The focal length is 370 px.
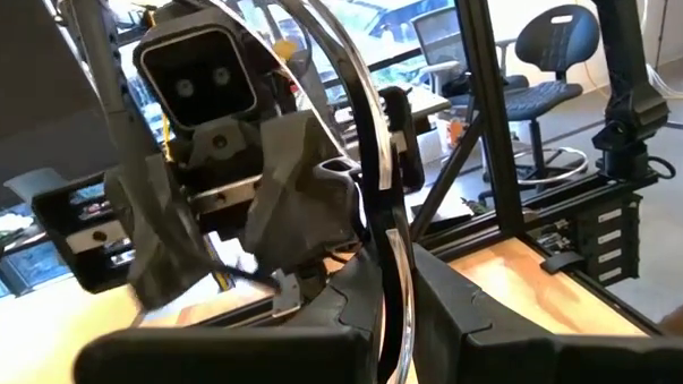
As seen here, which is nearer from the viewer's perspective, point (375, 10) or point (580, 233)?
point (580, 233)

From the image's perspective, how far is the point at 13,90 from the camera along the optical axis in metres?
2.664

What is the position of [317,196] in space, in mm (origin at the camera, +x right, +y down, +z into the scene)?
(-10, 2, 151)

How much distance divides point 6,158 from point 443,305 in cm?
369.5

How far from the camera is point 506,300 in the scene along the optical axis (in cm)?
51.1

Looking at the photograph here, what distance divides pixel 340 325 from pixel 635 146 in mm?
755

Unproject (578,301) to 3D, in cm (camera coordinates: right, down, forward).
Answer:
(30.7, 14.3, 46.5)

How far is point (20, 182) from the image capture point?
2.674 metres

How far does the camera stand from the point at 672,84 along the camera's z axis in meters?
2.796

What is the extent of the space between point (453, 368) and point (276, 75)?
6.32 inches

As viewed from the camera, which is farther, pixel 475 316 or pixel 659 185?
pixel 659 185

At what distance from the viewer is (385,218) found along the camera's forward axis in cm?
9.0

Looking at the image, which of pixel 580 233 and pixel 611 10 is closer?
pixel 611 10

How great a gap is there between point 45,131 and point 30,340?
2516 millimetres

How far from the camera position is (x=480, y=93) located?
0.549 meters

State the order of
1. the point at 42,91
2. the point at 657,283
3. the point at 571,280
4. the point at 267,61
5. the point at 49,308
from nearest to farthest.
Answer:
the point at 267,61, the point at 571,280, the point at 49,308, the point at 657,283, the point at 42,91

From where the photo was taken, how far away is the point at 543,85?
1.909m

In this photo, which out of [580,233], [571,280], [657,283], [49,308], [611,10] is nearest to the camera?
[571,280]

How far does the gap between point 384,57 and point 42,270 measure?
325.1 centimetres

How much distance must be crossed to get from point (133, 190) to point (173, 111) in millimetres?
48

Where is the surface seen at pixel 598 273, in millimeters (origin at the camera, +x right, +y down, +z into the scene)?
(481, 153, 670)

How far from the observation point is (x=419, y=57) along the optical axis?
313.0 centimetres

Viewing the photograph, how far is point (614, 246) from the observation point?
65.6cm
